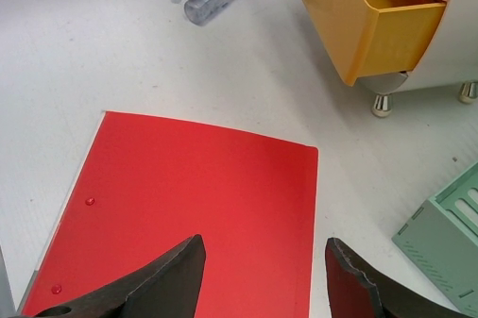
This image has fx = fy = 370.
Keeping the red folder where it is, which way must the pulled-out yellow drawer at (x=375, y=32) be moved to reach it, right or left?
left
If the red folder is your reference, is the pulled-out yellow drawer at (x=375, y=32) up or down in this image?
up
